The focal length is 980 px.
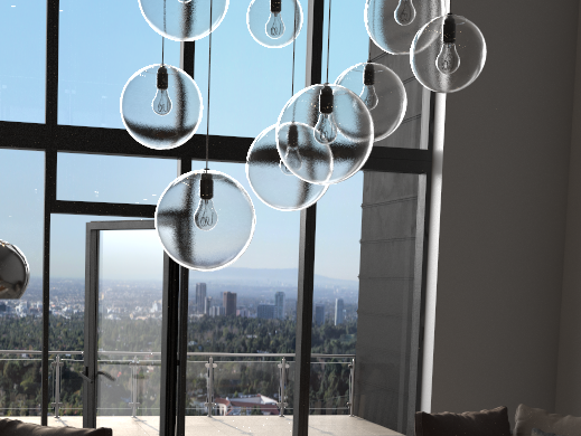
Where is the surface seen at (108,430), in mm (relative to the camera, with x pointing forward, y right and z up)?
(4390, -839, -974)

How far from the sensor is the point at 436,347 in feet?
21.9

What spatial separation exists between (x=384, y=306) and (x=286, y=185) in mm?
4363

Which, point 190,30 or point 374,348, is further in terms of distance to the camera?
point 374,348

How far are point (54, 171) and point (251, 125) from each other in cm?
135

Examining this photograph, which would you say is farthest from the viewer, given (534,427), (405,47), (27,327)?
(27,327)

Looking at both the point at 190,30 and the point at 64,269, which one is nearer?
the point at 190,30

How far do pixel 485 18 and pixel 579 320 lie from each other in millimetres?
2123

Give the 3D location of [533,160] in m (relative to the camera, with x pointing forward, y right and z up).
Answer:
(6.96, 1.66, 0.38)

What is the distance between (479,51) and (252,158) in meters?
0.63

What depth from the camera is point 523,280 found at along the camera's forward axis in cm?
690

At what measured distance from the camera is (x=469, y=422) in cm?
555

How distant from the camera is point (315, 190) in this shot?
265 centimetres

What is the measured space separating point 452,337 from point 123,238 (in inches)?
92.7

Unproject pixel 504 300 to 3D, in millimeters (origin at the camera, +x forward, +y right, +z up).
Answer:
(6851, 1474, -573)

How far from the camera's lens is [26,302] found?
6151mm

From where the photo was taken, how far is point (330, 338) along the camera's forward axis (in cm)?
674

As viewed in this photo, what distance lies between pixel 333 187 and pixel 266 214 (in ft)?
1.65

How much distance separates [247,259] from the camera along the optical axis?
6.60m

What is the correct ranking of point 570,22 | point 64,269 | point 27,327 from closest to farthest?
point 27,327 → point 570,22 → point 64,269

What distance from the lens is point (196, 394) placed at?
21.1ft

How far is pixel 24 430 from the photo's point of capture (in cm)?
454

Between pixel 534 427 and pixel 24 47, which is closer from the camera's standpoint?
pixel 534 427
